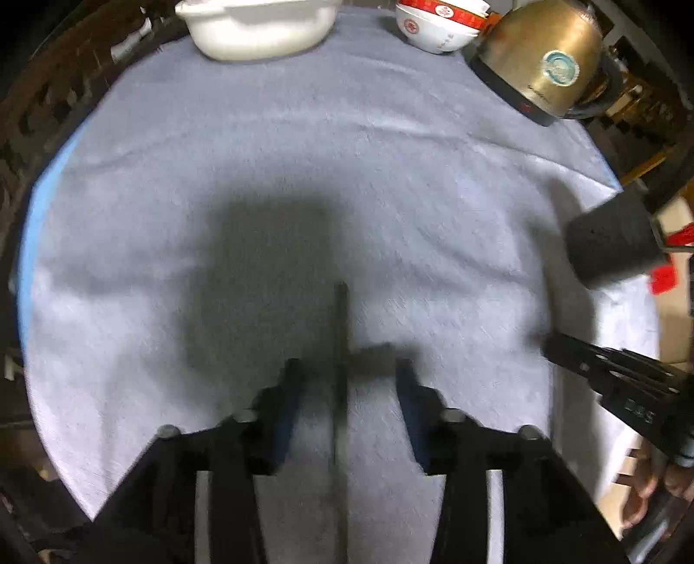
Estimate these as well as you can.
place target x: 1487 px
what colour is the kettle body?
Gold
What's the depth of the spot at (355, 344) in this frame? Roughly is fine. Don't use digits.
Six inches
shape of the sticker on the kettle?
Round
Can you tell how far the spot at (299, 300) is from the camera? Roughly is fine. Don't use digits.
Six inches
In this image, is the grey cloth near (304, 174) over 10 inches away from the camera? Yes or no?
No
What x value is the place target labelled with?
1487 px
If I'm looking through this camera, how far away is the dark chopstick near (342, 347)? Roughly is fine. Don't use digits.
Six inches
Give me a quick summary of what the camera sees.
A black gripper hangs over a cloth-covered table with a thin dark stick between its fingers, while bowls, a kettle, a dark cup and another gripper sit around the edges.
